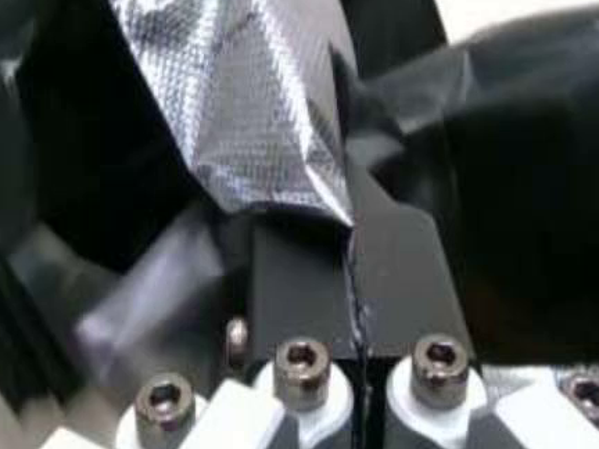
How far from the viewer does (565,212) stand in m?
0.187

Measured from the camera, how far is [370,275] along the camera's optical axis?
0.124m

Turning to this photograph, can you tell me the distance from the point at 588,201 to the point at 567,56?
0.030 meters

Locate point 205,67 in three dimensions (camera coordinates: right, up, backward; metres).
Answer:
(-0.019, 0.024, -0.137)

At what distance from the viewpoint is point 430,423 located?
10.1 cm

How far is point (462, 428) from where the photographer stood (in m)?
0.100

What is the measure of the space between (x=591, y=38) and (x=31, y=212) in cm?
28.2

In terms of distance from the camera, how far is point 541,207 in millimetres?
189

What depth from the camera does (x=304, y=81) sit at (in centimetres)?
13.7

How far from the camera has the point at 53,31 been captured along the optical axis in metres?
0.361

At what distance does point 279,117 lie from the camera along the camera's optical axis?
0.133 m

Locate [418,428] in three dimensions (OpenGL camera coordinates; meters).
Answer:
(0.017, -0.022, -0.100)

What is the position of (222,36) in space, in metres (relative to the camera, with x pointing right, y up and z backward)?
(-0.016, 0.029, -0.137)

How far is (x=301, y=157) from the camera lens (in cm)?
13.1
